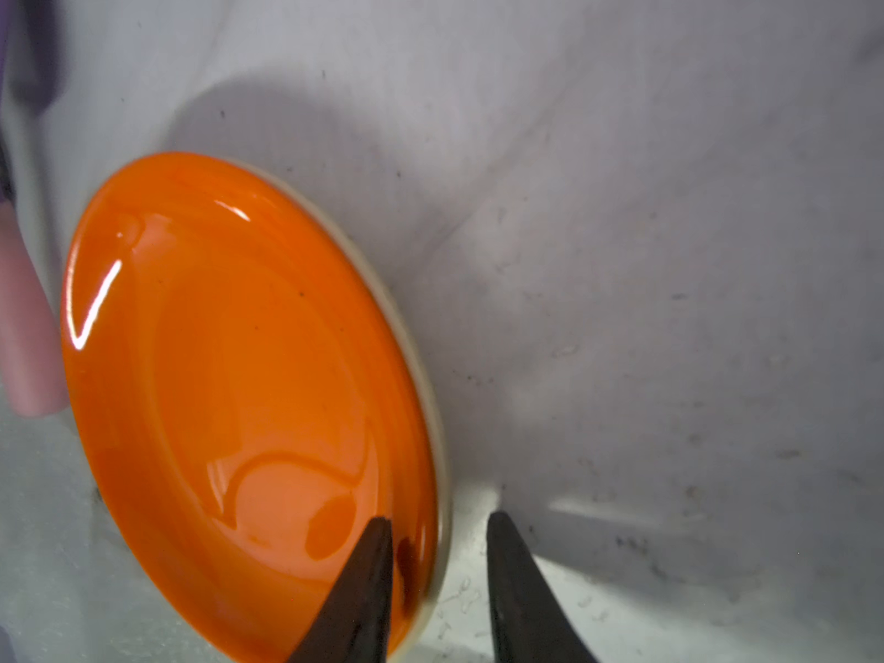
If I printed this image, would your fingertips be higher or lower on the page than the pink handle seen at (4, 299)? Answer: Lower
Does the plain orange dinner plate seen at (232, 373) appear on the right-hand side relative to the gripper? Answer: No
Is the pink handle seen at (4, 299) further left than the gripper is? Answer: Yes
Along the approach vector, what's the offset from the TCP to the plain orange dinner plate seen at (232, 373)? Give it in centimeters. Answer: 4
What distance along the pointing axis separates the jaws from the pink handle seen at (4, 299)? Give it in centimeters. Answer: 10
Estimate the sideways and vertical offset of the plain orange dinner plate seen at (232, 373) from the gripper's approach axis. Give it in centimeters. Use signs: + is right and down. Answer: (-7, -2)
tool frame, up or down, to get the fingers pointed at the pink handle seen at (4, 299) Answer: up
